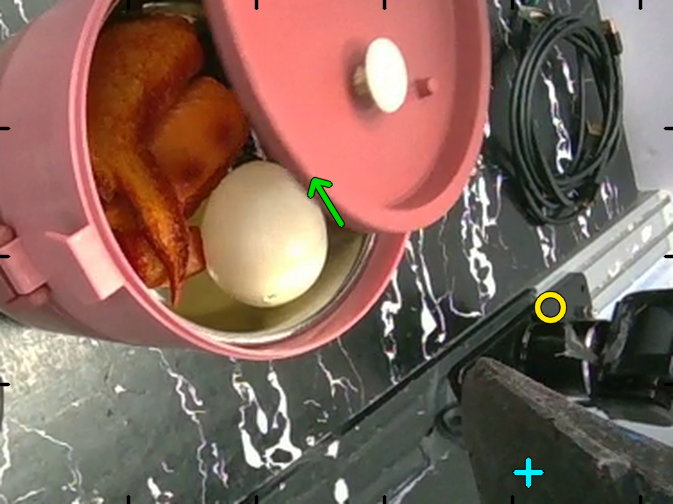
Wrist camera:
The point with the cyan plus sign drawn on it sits 4.5 inches from the camera.
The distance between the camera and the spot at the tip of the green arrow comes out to 7.6 inches.
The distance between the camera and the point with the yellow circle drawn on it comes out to 26.8 inches.
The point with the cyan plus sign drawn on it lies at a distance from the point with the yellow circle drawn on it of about 23.0 inches.
